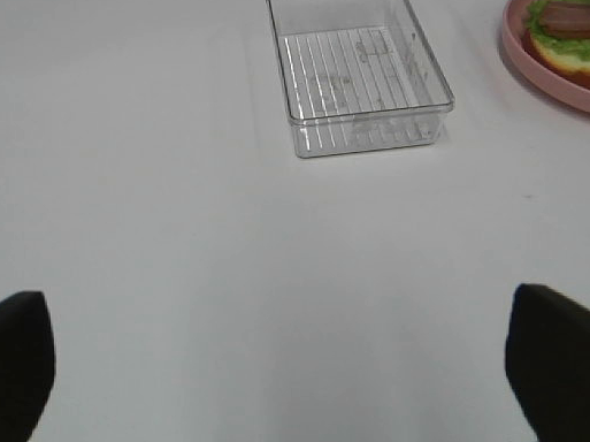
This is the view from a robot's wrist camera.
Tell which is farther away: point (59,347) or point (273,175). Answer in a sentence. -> Between point (59,347) and point (273,175), the object deeper in the scene is point (273,175).
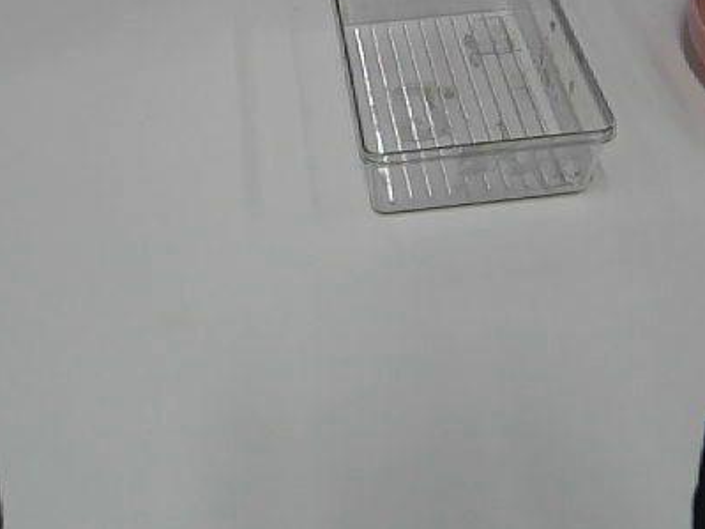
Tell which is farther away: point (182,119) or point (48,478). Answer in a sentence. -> Between point (182,119) and point (48,478), the object deeper in the scene is point (182,119).
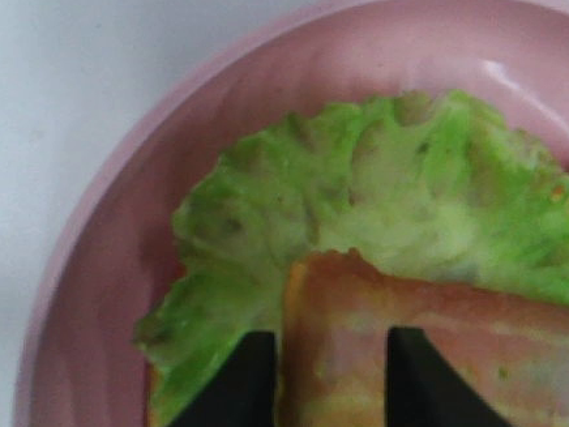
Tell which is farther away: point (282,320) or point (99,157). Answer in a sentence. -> Between point (282,320) and point (99,157), the object deeper in the scene is point (99,157).
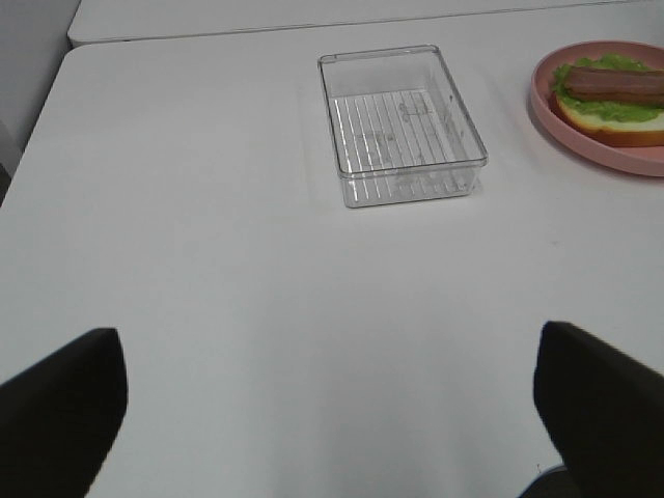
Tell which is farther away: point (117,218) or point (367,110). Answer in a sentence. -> Between point (117,218) and point (367,110), the object deeper in the scene is point (367,110).
